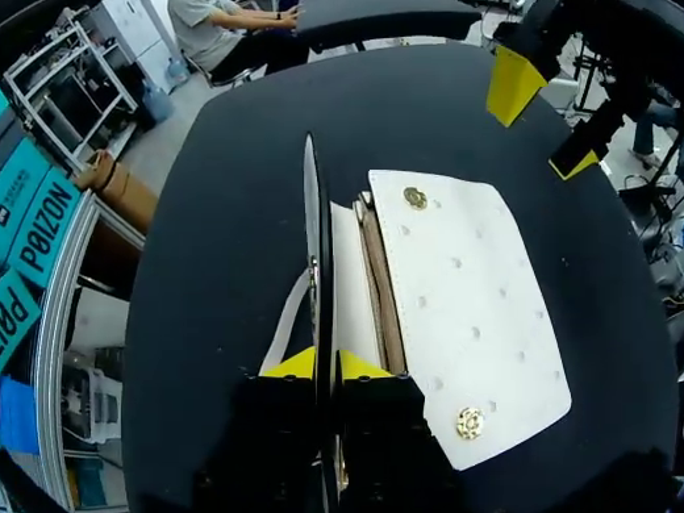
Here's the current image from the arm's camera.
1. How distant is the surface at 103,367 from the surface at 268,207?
The distance is about 135.8 centimeters.
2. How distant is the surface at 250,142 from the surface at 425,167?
The distance is about 27.8 centimeters.
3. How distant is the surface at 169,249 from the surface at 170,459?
The distance is about 27.9 centimeters.
